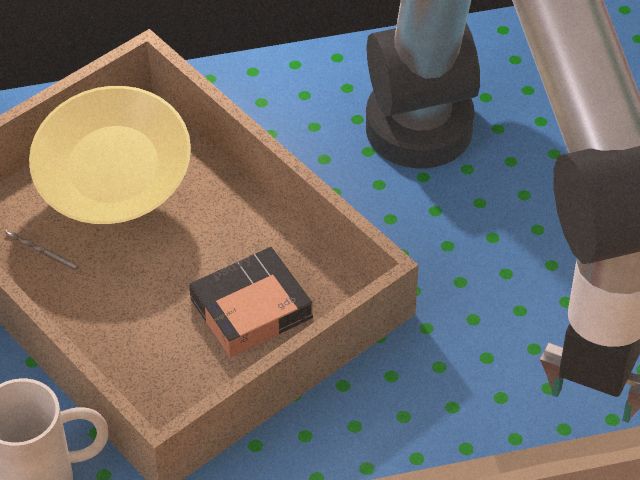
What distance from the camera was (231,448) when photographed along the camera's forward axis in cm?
164.9

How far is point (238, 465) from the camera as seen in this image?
1638mm

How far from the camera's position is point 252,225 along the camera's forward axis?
5.927ft

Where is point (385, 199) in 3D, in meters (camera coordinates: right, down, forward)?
(0.064, -0.040, 1.831)

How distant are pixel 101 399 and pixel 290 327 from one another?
0.681 ft

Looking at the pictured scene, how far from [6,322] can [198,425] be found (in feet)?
0.787

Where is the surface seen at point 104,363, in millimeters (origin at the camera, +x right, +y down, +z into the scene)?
(-197, 113, 1704)

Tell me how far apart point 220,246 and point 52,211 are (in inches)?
6.74

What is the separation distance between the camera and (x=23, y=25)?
6.820 feet

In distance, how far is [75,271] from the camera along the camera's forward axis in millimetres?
1771

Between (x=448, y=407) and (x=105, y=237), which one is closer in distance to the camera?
(x=448, y=407)

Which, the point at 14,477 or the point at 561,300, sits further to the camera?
the point at 561,300

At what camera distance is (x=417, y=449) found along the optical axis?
1647mm

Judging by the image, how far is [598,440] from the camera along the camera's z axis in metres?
1.020

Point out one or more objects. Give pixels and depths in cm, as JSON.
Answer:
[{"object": "box", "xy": [251, 301], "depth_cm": 171.6}, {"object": "plate", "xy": [109, 154], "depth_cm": 178.4}]

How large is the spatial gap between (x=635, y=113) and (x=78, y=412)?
534 millimetres

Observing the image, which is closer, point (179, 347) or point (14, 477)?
point (14, 477)

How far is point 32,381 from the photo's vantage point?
156.3 centimetres
